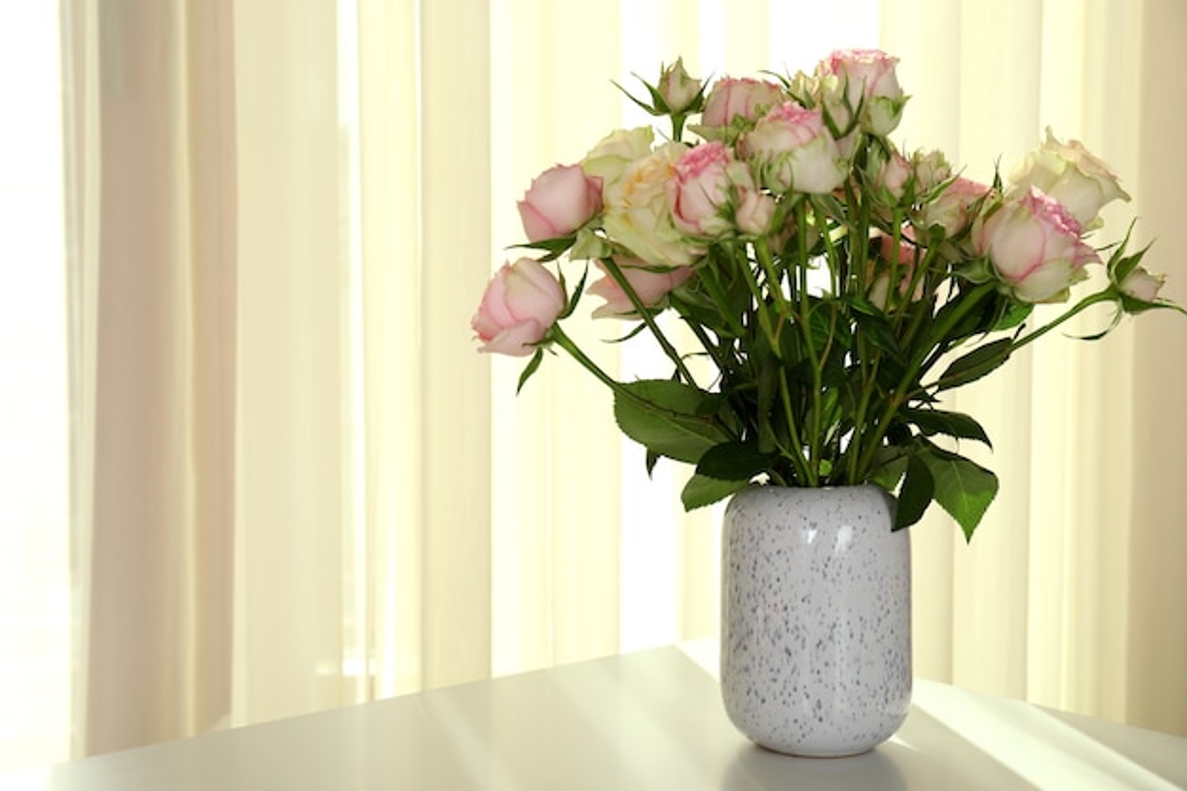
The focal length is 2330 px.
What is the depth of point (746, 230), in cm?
128.0
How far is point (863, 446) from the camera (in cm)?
141.3
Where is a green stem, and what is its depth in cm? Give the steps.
Position in the image: (914, 372)
Edges: (854, 482), (990, 281)
Size in pixels = √((990 - 854)² + (482 - 281)²) = 243 px
Physical size ≈ 14.3 cm
Distance from the camera = focal length × physical size / size in pixels = 2330 × 14.3 / 243 = 137.1 cm
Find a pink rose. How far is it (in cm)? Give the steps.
Position in the image: (1034, 247)
Edges: (996, 211), (1077, 281)
Size in pixels = √((1077 - 996)² + (281 - 211)²) = 107 px
Physical size ≈ 5.9 cm
Distance from the camera = focal length × physical size / size in pixels = 2330 × 5.9 / 107 = 128.5 cm
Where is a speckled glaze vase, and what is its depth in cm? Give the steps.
Position in the image: (816, 619)
Edges: (808, 490), (821, 755)
Size in pixels = √((821 - 808)² + (755 - 490)²) = 265 px
Physical size ≈ 15.9 cm
Distance from the camera = focal length × physical size / size in pixels = 2330 × 15.9 / 265 = 139.8 cm
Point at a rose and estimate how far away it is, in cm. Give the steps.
Position in the image: (647, 209)
Edges: (641, 160), (655, 262)
Size in pixels = √((655 - 641)² + (262 - 160)²) = 103 px
Physical size ≈ 5.7 cm
Distance from the camera = focal length × physical size / size in pixels = 2330 × 5.7 / 103 = 128.9 cm
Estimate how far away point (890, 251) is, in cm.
140.5
